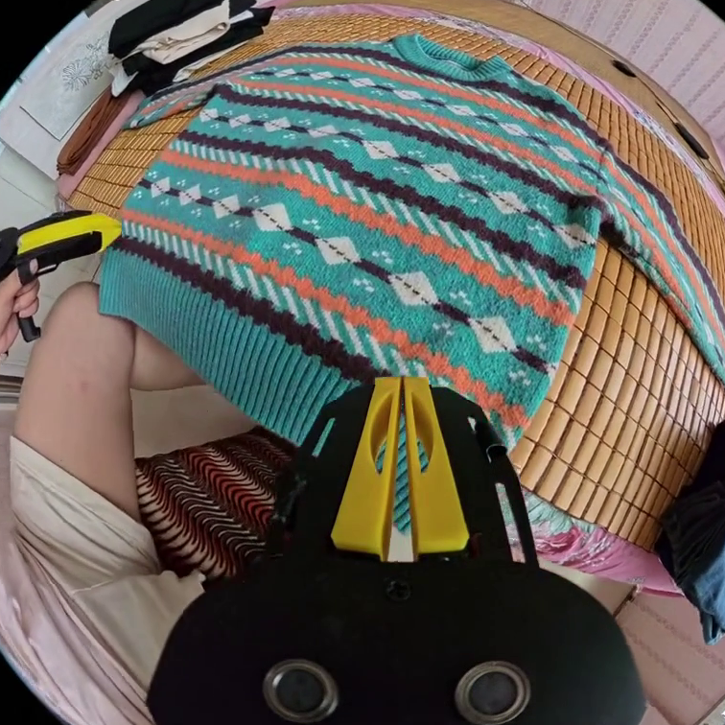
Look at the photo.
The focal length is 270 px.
Q: What's the range from the camera to the spot at pixel 469,211 (inches)? Leave out the unit.
A: 8.9
Q: Camera-wise, the spot at pixel 258,450 or the spot at pixel 476,217, which is closer?
A: spot at pixel 476,217
Q: For this image, determine the depth of the spot at pixel 215,474. (in inches) Leave out the unit.
A: 15.5
Q: distance from camera to the spot at pixel 520,380 (inches)? Leave out the unit.
A: 7.8
